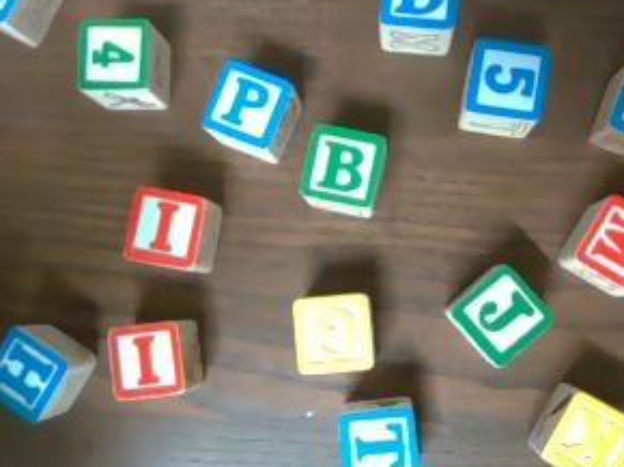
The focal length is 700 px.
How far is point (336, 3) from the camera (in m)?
0.31
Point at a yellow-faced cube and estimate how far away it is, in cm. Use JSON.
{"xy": [334, 345], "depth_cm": 27.8}
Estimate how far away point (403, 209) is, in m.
0.31
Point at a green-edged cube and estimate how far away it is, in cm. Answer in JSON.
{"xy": [345, 162], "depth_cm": 27.9}
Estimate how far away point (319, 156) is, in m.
0.28
